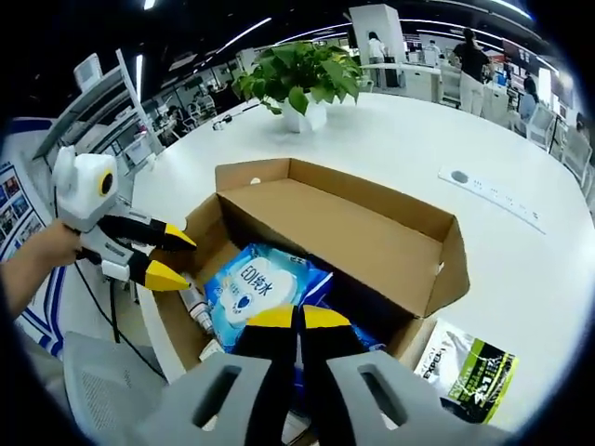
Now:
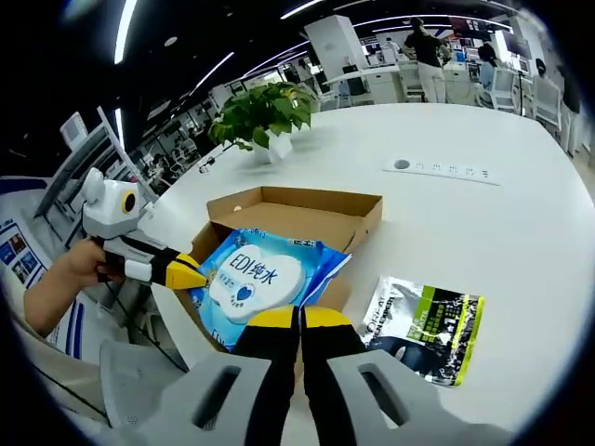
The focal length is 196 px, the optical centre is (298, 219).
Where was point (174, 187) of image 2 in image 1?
[182, 141]
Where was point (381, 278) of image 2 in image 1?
[438, 323]
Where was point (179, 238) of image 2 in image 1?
[177, 203]
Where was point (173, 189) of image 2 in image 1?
[181, 143]
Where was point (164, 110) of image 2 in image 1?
[188, 63]
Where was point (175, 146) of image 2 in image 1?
[192, 101]
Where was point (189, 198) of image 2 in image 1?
[197, 156]
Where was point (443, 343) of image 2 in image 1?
[475, 402]
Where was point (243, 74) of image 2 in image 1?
[275, 42]
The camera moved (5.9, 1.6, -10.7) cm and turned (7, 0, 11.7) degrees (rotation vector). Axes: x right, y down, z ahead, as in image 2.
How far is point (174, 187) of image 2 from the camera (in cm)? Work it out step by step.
In image 1: (182, 141)
Lens distortion: too large to triangulate
Estimated depth ≈ 132.1 cm
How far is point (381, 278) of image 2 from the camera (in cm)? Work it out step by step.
In image 1: (438, 323)
Lens distortion: too large to triangulate
Estimated depth ≈ 24.9 cm
